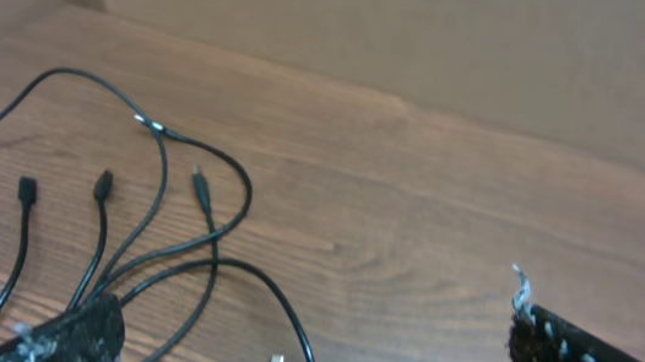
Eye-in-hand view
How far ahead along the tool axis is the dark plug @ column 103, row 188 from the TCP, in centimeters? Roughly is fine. 23
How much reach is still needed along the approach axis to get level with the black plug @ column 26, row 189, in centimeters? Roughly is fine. 22
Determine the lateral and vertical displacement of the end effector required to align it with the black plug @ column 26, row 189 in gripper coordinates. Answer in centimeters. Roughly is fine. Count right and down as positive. [-25, 8]
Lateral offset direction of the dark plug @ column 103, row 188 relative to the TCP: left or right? left
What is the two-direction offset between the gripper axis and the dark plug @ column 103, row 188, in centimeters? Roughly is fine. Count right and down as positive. [-19, 8]
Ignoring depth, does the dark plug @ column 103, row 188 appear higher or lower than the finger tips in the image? higher
